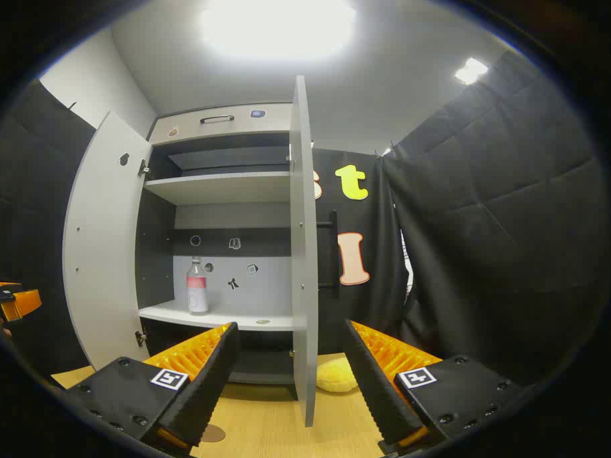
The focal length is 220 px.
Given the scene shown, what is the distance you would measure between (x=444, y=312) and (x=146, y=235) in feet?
3.960

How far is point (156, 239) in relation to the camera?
58.3cm

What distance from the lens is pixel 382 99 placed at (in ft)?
4.282

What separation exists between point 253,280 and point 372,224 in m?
0.723

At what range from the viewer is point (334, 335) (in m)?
0.919

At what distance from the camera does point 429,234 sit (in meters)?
0.900

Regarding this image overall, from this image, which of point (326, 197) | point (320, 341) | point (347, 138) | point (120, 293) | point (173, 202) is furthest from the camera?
point (347, 138)

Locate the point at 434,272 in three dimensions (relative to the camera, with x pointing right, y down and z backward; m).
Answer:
(0.608, 0.226, -0.850)

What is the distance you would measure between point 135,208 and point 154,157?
21.2 centimetres

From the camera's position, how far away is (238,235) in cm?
74.6

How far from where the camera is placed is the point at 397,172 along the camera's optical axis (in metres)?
1.120

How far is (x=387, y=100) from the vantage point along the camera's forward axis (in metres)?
1.304

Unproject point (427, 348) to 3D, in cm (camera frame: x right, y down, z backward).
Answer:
(61.1, 64.8, -75.2)

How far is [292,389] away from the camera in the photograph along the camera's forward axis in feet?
1.616

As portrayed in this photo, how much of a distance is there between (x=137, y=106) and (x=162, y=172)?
1230mm

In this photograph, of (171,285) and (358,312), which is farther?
(358,312)

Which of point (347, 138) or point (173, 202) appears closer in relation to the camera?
point (173, 202)

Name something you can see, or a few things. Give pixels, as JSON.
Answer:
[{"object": "table", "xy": [276, 423]}]
